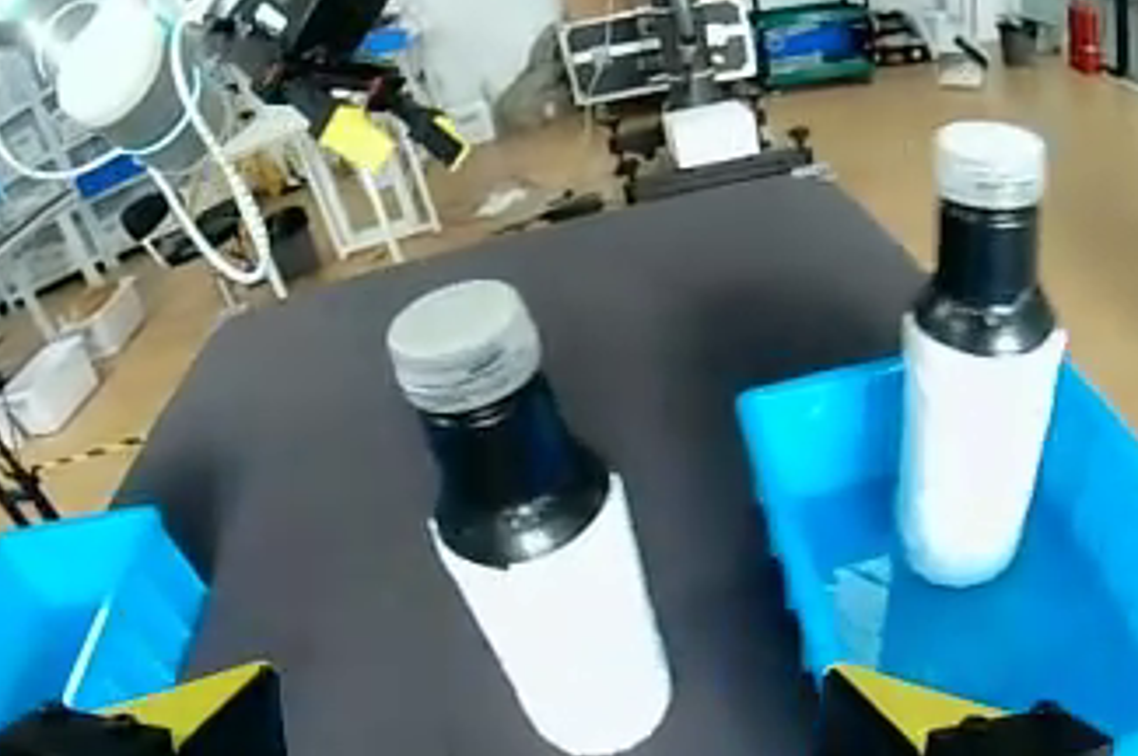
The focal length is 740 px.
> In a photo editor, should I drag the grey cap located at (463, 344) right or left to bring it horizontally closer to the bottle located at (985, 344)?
right
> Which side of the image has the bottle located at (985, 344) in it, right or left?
right
